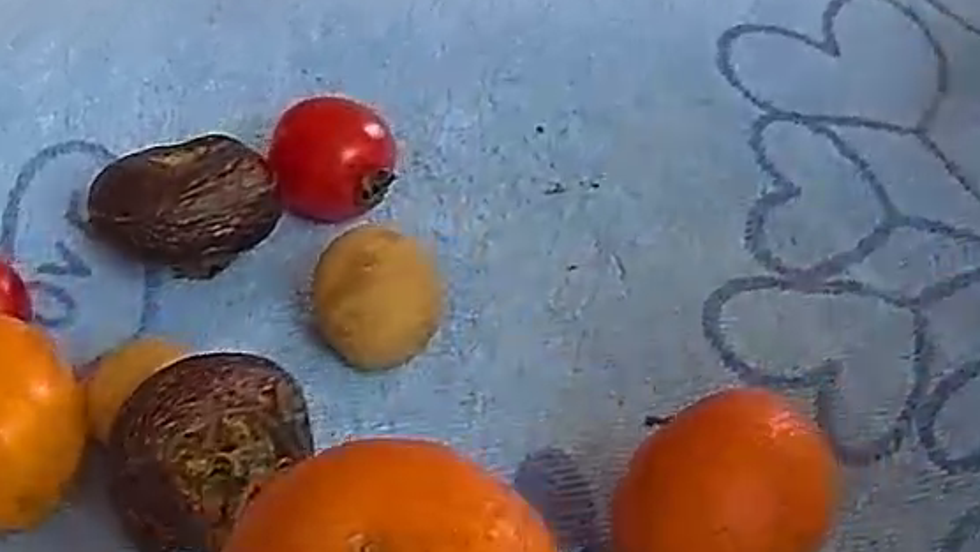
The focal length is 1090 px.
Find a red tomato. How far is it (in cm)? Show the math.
Position in the image: (328, 159)
Endpoints: (312, 220), (352, 101)
Size in the image = √((352 − 312)² + (220 − 101)²) = 126 px
Physical size ≈ 2.8 cm
Distance = focal length × physical size ÷ size in the image = 1090 × 2.8 ÷ 126 = 24.2 cm
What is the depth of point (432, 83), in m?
0.28
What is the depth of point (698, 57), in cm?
28.3
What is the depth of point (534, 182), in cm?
25.6
